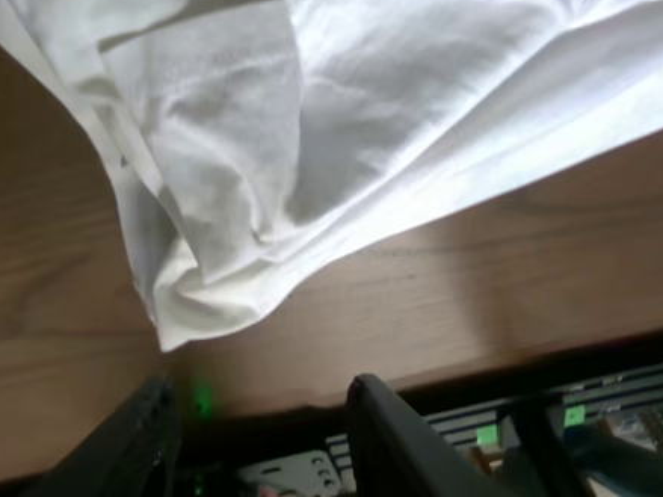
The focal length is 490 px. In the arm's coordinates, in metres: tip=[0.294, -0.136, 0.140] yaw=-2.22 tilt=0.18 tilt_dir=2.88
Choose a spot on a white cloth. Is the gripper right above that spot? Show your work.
White cloth: at (314, 95)
Going straight down, the gripper lands at: (242, 158)
Gap right in the picture: about 0.030 m
Gap up in the picture: about 0.012 m
Picture right, in the arm's axes = (cos(yaw), sin(yaw)) = (cos(-2.22), sin(-2.22)) = (-0.605, -0.797)
Picture up, in the arm's axes = (-sin(yaw), cos(yaw)) = (0.797, -0.605)
Move = gap right * picture right + gap up * picture up = 0.030 * (-0.605, -0.797) + 0.012 * (0.797, -0.605) = (-0.009, -0.031) m
New position = tip + move = (0.294, -0.136) + (-0.009, -0.031) = (0.285, -0.167) m
Length of the move = sqrt((-0.009)^2 + (-0.031)^2) = 0.032 m
Lined up (within 0.02 m)? 0.032 >= 0.02, so no
